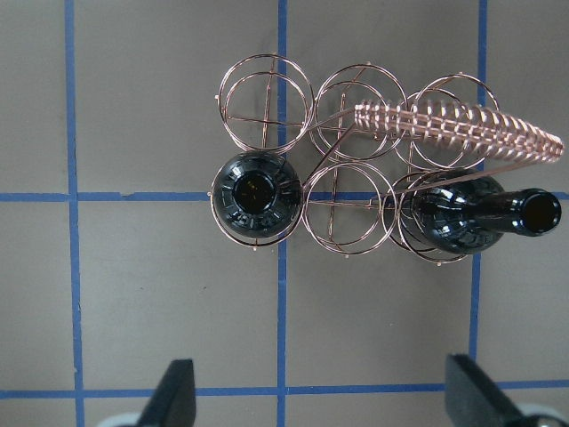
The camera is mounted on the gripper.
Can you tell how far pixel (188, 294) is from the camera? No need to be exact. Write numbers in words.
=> Nineteen inches.
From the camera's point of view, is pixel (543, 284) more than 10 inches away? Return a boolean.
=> True
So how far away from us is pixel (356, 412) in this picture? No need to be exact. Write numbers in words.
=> Twenty inches.
